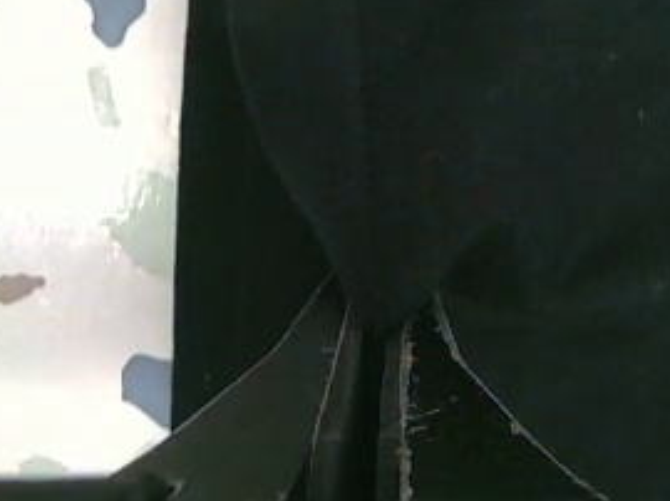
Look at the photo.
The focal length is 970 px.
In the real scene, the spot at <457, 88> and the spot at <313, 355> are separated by 6.8cm, point to point.
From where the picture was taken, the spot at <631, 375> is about 17.9cm away.
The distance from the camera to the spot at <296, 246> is 16.8cm.
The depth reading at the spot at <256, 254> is 16.9cm.
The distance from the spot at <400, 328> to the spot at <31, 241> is 7.9cm.
